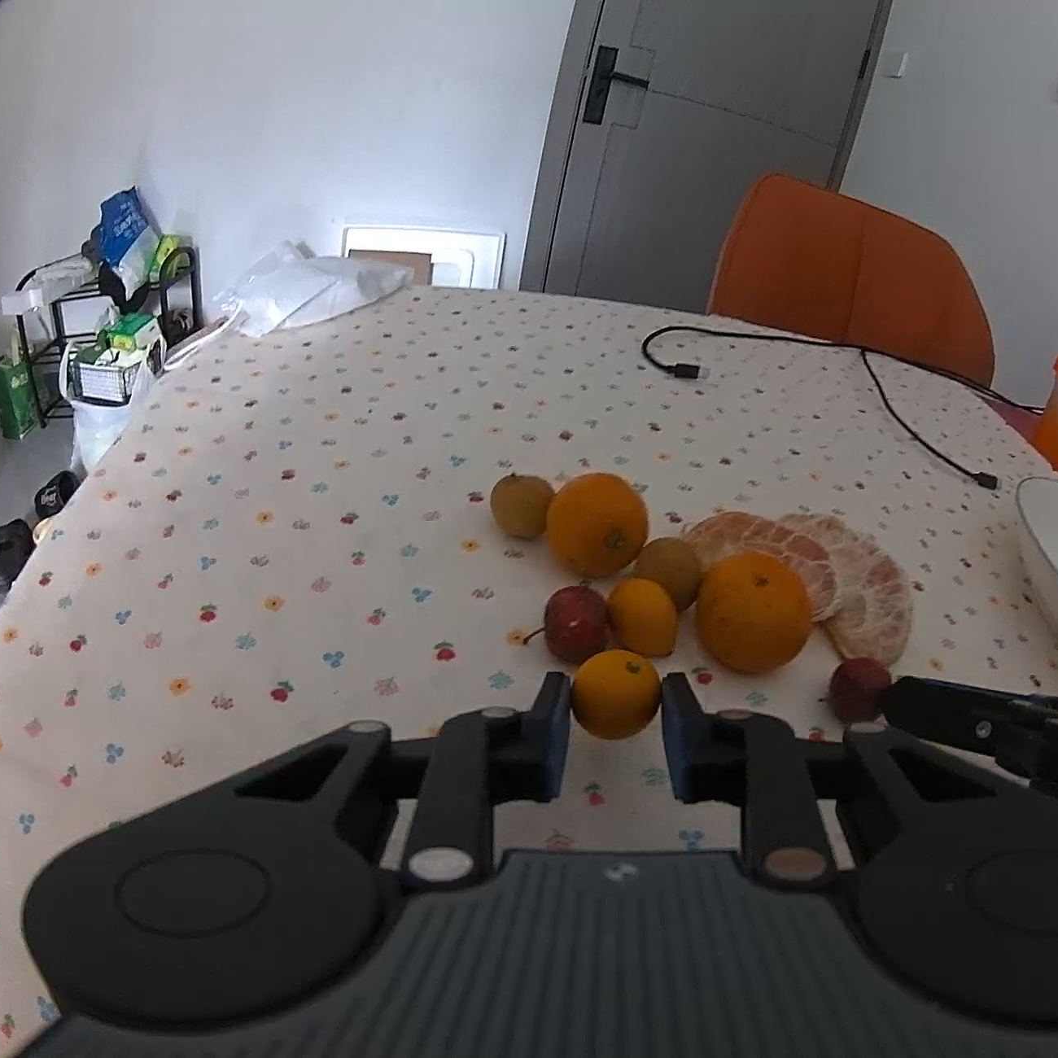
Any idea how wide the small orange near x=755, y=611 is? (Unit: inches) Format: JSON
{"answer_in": 1.6}

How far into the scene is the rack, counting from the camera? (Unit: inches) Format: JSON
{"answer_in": 48.8}

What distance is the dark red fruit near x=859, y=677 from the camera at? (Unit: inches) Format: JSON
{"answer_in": 7.9}

